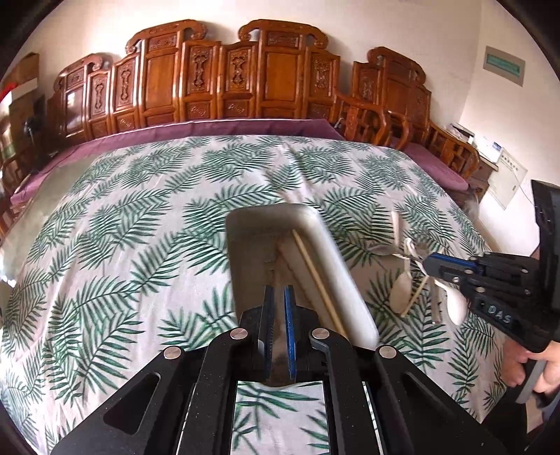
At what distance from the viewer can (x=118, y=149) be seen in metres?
0.498

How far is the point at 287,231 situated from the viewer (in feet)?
1.028

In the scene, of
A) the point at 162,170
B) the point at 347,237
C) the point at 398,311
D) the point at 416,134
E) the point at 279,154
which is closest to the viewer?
the point at 398,311

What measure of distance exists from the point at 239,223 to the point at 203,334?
145 mm

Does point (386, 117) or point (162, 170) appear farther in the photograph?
point (386, 117)

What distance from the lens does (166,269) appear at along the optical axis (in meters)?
0.253

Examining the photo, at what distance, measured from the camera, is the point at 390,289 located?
26.8 centimetres

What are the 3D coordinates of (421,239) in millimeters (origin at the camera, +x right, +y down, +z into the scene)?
(275, 3, 351)

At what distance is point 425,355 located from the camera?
199 mm

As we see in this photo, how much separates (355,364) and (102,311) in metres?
0.289

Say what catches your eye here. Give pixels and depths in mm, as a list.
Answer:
- grey metal tray [336,252]: 235 mm
- leaf-print cloth [139,228]: 296 mm

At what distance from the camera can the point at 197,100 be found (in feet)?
3.167

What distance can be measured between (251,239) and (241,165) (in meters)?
0.225

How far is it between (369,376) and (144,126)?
1442mm

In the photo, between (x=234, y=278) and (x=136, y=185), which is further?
(x=136, y=185)

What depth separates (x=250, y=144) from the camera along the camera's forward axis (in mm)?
541

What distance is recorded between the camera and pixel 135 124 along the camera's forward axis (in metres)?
0.948

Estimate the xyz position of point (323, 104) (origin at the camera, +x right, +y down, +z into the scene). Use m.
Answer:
(0.264, -0.802, 1.096)
